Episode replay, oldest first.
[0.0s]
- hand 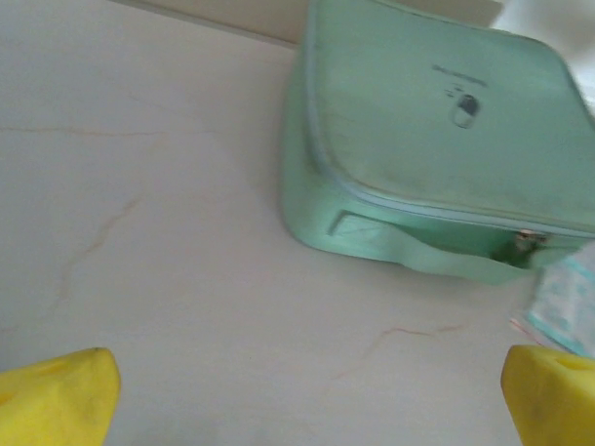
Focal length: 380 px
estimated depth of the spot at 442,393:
0.269 m
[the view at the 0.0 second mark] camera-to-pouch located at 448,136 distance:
0.272 m
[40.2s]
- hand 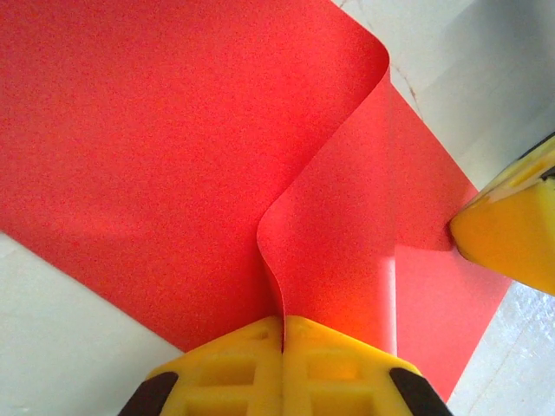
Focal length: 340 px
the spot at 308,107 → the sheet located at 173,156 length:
0.040 m
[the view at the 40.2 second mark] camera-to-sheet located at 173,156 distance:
0.084 m
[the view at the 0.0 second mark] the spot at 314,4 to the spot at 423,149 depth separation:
0.046 m
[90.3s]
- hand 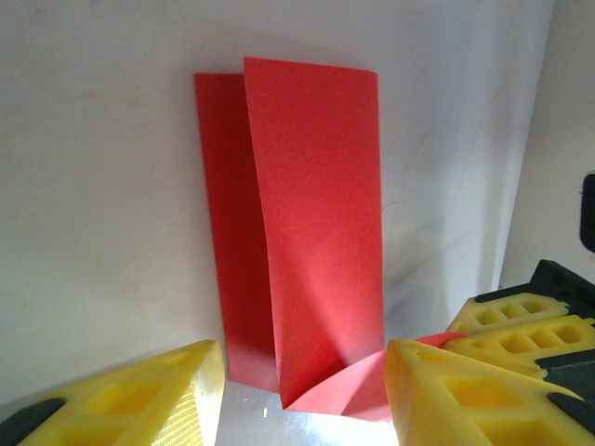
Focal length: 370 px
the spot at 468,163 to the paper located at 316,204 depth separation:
0.186 m
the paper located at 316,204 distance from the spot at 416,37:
0.121 m
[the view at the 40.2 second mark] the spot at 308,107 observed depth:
0.096 m
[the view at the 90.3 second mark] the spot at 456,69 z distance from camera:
0.242 m
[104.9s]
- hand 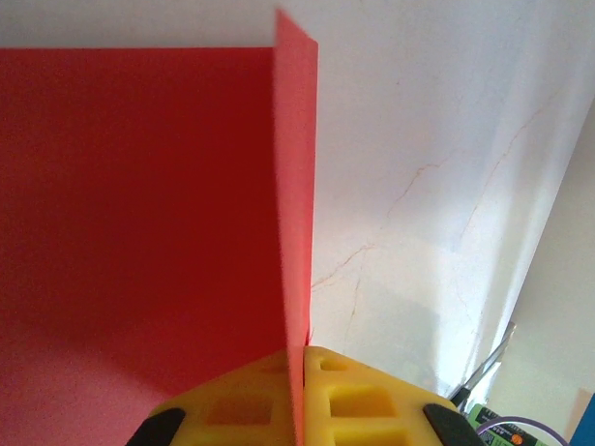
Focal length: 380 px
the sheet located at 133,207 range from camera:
0.086 m
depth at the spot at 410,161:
0.179 m
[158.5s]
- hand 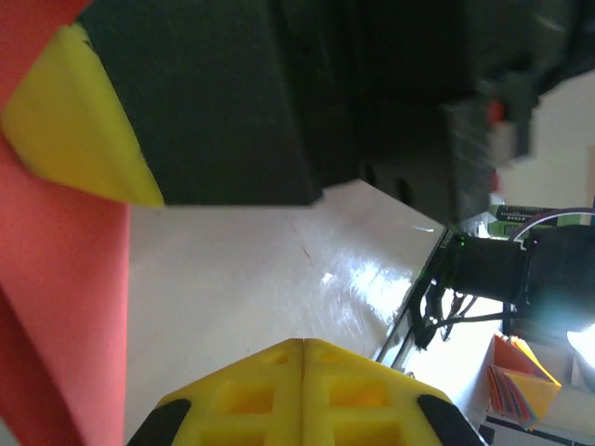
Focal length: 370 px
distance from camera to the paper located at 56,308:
0.099 m
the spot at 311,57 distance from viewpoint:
0.075 m
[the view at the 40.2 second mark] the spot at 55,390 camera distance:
0.077 m
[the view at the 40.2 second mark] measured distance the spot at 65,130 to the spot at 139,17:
0.032 m
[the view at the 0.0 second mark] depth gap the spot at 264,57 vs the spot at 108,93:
0.068 m
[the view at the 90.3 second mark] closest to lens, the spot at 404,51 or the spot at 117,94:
the spot at 117,94
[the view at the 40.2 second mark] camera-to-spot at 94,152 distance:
0.078 m
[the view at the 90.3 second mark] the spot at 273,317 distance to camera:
0.115 m
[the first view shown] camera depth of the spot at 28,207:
0.264 m
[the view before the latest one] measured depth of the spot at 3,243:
0.072 m
